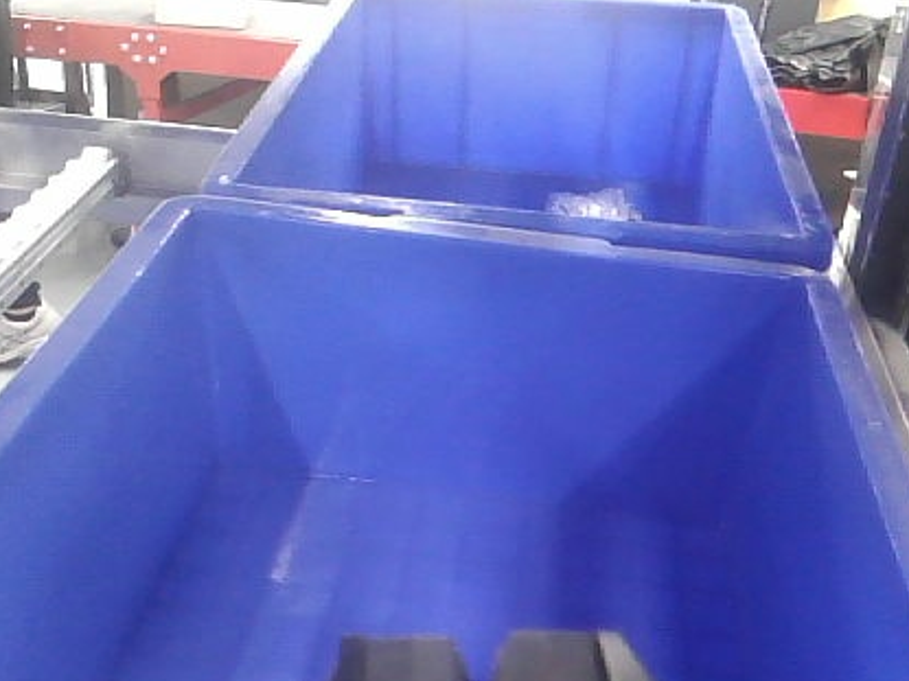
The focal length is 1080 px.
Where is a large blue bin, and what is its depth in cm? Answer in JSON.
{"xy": [528, 99], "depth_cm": 99.5}
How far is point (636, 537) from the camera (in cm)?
62.7
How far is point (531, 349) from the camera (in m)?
0.592
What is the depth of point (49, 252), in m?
0.956
